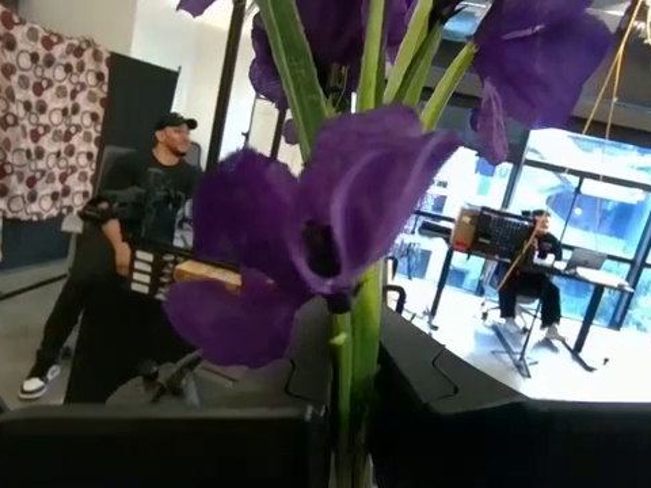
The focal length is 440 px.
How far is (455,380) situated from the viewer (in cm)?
6.4

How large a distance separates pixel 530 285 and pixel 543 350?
1.817ft

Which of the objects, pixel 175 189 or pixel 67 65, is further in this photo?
pixel 67 65

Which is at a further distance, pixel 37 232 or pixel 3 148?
pixel 37 232

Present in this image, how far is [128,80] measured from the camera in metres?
3.426

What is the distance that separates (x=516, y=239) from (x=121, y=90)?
10.995 ft

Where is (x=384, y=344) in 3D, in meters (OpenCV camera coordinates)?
(0.010, 0.018, 0.078)

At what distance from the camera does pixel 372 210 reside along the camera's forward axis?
69 millimetres

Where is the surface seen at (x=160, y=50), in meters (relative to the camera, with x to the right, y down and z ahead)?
(-1.392, -1.632, 3.620)

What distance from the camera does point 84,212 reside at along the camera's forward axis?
1368 mm

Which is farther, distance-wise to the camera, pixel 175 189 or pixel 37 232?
pixel 37 232

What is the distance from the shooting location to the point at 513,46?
94 millimetres

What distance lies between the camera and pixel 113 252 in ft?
5.220

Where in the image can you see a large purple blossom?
(326, 232)

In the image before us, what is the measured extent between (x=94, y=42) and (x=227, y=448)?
12.737 feet

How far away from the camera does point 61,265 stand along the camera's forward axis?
331.9cm

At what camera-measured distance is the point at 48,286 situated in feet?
9.914

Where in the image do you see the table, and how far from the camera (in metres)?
(136, 271), 1.627 metres

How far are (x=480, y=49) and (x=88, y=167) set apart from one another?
3840 millimetres
